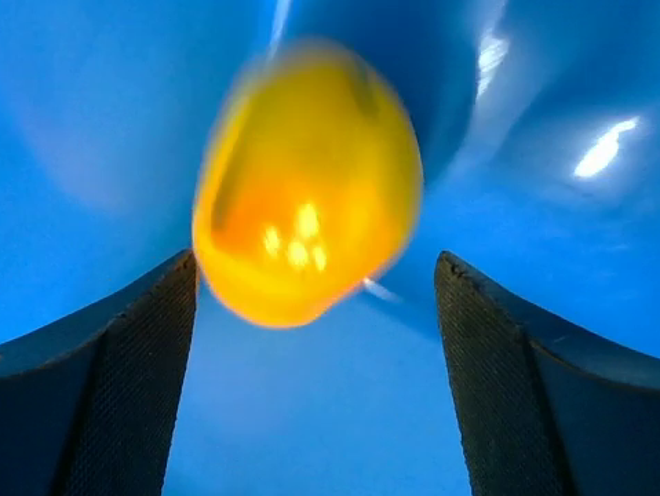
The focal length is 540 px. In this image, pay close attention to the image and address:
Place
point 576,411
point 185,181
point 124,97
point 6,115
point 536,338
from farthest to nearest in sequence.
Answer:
1. point 185,181
2. point 124,97
3. point 6,115
4. point 536,338
5. point 576,411

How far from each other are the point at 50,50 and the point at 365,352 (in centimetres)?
16.0

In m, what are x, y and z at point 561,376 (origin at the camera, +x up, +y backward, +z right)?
(-0.018, -0.078, 0.033)

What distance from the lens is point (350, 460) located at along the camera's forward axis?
0.206 meters

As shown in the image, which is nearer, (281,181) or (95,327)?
(95,327)

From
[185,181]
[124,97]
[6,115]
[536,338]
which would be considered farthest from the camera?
[185,181]

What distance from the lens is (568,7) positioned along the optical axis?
0.449 ft

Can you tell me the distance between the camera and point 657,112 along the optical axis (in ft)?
0.473

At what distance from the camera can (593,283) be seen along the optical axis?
18.7cm

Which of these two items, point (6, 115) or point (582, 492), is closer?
point (582, 492)

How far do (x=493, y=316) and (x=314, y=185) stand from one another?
0.049 m

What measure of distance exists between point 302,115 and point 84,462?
0.085 meters

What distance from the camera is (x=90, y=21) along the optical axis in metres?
0.120

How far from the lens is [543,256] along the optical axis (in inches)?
7.41

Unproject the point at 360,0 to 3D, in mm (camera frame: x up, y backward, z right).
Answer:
(76, -160, 10)

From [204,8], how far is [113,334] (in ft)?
0.329

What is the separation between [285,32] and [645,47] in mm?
106

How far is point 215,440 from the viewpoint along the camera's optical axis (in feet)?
0.650

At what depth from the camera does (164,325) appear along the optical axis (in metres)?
0.120

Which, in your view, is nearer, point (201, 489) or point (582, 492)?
point (582, 492)

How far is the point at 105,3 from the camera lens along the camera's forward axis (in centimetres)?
12.1

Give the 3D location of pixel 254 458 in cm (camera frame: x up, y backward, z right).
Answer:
(-7.5, -19.9, -2.7)

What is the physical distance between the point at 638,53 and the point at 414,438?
0.153m
